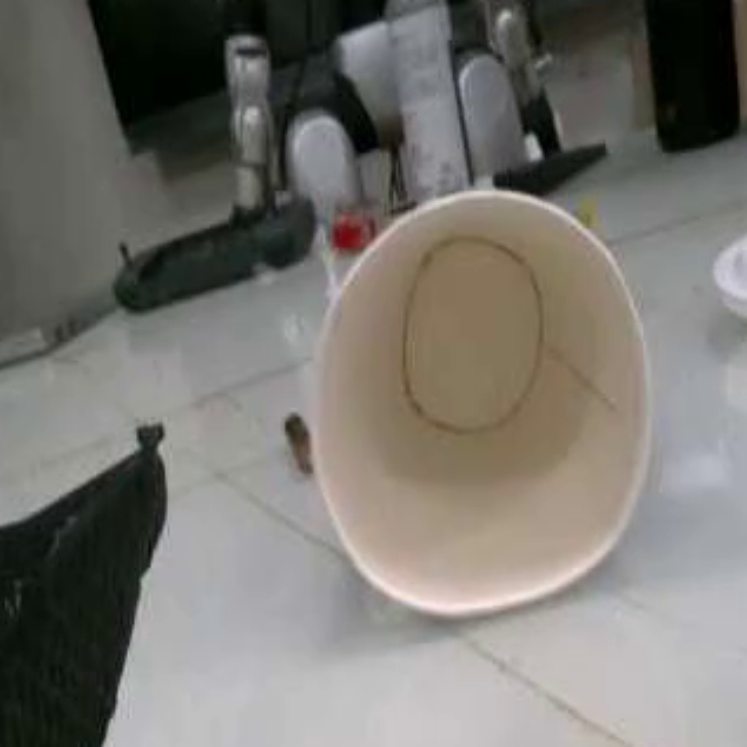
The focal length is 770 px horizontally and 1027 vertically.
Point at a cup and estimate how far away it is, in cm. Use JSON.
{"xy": [481, 420], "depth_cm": 30.3}
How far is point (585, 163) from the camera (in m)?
0.732
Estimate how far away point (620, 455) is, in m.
0.215
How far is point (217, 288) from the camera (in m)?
0.775
